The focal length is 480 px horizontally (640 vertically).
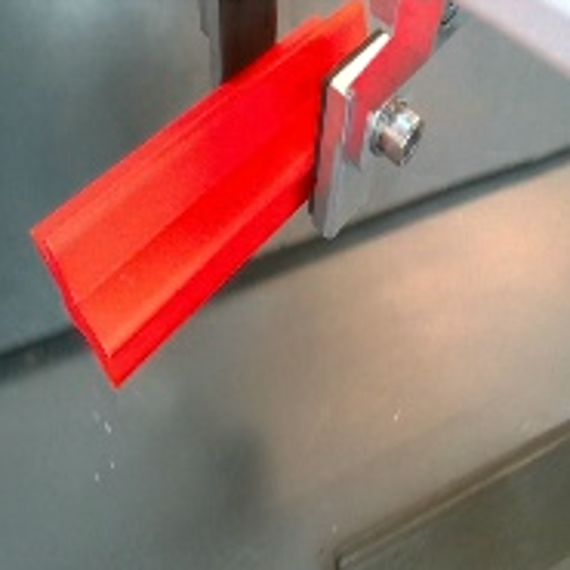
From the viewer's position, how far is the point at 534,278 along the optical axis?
0.276 meters

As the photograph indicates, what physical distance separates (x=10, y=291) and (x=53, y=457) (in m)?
0.062

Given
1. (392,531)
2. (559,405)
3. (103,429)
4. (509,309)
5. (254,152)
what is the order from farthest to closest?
(509,309)
(559,405)
(103,429)
(392,531)
(254,152)

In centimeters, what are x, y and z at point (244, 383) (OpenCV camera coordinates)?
(-1.9, 3.5, 23.4)

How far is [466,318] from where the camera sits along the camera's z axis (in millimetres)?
260

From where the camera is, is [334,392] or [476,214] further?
[476,214]

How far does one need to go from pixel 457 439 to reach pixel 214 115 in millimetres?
167

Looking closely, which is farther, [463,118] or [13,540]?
[463,118]

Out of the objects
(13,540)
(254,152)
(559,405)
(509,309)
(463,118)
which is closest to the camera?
(254,152)

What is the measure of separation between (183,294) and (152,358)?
0.127m

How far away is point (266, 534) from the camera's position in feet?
0.667

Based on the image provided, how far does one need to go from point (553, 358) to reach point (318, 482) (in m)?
0.132

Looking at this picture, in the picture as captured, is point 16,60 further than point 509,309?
No

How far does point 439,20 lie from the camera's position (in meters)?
0.112

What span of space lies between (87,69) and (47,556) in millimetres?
162

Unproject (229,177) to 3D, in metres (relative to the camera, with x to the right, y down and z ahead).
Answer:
(-0.015, -0.022, 0.132)

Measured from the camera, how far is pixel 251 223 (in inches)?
5.02

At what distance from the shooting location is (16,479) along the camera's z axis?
0.204 m

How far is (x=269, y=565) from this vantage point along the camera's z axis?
198mm

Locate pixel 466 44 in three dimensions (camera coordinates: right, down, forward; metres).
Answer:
(0.108, -0.108, 0.288)

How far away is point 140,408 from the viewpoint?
22.3cm

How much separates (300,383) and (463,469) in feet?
0.256

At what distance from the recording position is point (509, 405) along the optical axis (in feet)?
0.786
